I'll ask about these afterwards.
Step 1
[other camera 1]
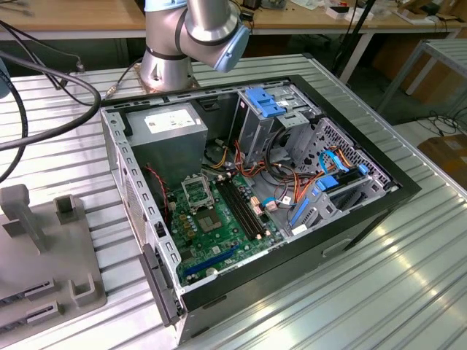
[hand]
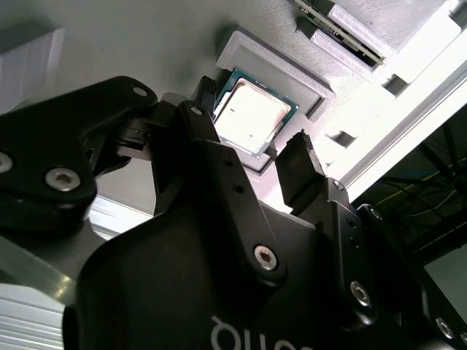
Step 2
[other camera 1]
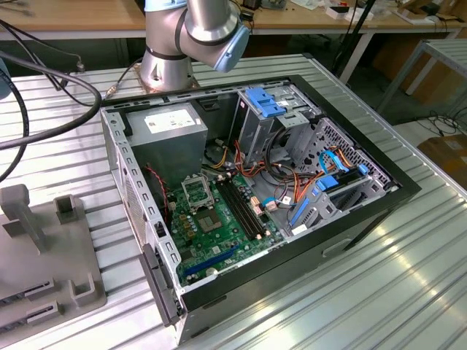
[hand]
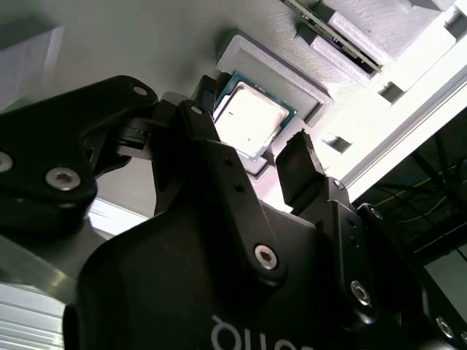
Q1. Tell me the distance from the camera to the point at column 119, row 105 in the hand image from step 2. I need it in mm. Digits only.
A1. 92

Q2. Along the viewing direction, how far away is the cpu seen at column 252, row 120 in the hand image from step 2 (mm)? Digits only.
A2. 146

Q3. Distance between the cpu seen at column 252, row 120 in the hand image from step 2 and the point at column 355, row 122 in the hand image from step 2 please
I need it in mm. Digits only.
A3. 67

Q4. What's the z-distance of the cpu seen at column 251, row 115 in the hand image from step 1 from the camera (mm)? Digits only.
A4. 145

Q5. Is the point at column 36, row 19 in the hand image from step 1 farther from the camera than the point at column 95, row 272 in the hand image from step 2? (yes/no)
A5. yes

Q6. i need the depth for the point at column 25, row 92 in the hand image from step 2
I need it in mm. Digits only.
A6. 131

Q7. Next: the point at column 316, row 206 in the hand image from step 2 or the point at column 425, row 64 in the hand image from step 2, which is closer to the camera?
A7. point at column 316, row 206 in the hand image from step 2

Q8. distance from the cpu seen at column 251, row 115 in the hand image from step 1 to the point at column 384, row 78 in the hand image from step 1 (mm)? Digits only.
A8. 76

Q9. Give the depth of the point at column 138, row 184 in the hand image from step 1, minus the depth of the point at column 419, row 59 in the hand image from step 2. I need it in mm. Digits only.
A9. 42

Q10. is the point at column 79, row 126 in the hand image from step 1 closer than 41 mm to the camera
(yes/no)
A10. no

